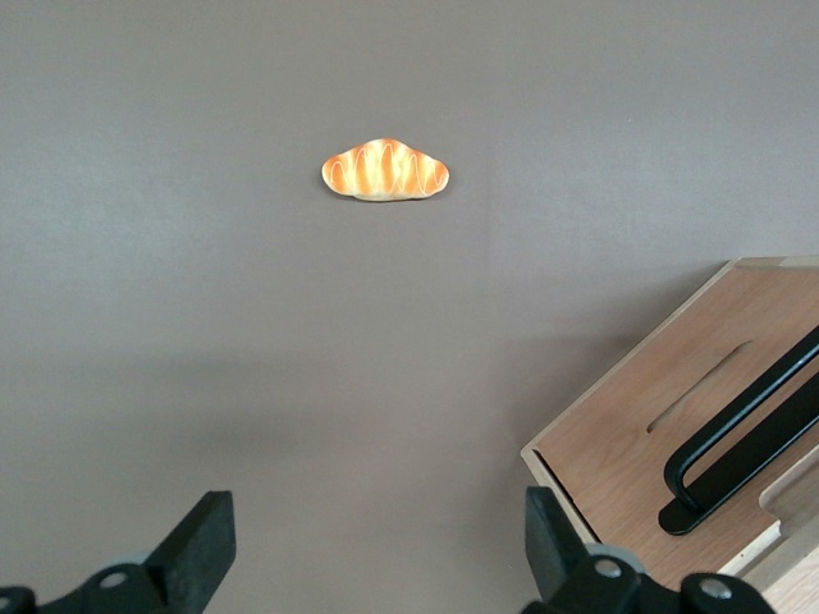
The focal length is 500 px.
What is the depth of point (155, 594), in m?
0.104
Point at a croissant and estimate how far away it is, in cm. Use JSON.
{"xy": [381, 169], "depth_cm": 51.7}
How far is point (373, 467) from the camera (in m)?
0.575
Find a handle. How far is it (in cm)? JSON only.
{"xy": [695, 502], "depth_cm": 31.3}
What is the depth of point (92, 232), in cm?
53.7
